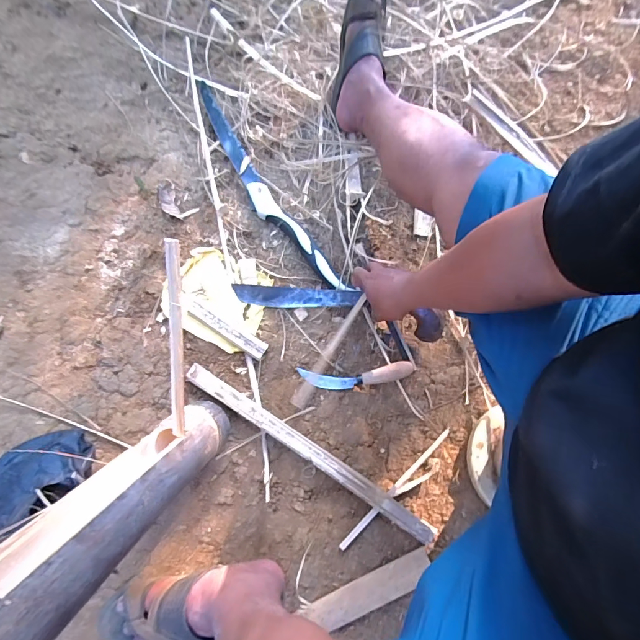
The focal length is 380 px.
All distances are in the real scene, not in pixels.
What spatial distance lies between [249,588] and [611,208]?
586mm

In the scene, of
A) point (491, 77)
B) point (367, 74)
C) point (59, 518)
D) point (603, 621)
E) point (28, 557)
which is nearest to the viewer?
point (603, 621)

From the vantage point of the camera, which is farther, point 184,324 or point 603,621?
point 184,324

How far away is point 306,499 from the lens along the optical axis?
647 mm

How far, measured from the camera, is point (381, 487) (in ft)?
2.119

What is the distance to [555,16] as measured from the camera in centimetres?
92.5

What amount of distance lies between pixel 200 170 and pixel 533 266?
67.6 cm

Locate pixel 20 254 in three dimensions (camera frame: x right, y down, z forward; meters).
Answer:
(-0.581, -0.127, 0.725)

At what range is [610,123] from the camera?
0.850 metres

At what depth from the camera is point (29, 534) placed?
0.351 meters

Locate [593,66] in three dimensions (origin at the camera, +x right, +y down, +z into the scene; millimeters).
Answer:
(648, -602, 892)

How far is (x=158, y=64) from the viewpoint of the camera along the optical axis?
2.779ft

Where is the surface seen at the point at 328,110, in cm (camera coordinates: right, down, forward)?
(1.7, -43.7, 78.1)

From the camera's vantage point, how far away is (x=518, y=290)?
358 mm

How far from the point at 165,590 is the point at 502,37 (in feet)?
4.185

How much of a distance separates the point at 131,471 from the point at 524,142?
914 mm

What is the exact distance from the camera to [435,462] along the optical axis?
63.1cm

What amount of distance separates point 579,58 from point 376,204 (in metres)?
0.637

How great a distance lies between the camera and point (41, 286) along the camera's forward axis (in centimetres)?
71.5

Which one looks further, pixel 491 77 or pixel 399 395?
pixel 491 77

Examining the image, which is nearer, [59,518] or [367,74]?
[59,518]

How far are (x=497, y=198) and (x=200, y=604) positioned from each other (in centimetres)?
66.6

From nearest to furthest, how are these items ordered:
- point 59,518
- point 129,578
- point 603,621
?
point 603,621
point 59,518
point 129,578
